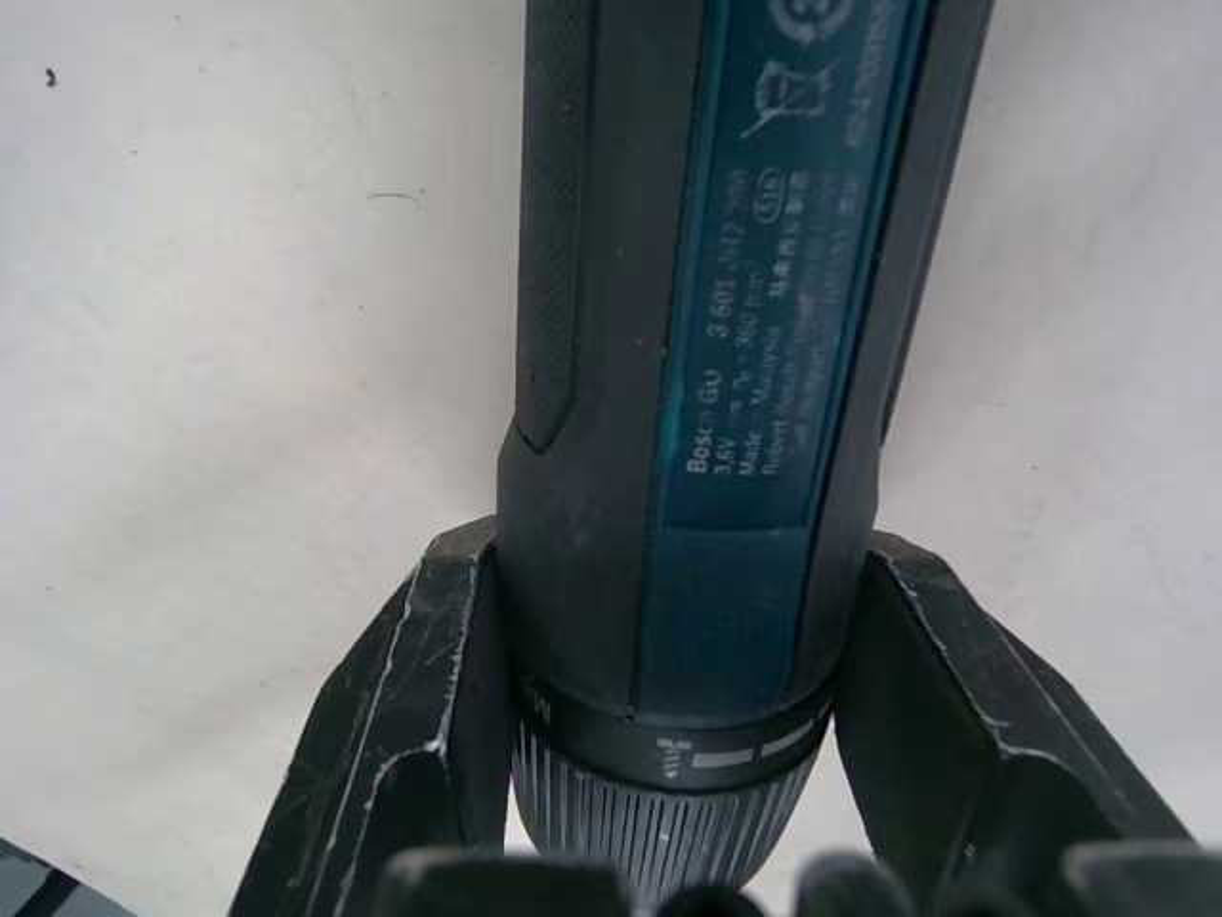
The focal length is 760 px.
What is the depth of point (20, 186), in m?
0.084
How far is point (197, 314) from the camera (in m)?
0.091
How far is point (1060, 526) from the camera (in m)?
0.105
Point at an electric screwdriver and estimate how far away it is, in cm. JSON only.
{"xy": [728, 253], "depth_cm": 5.5}
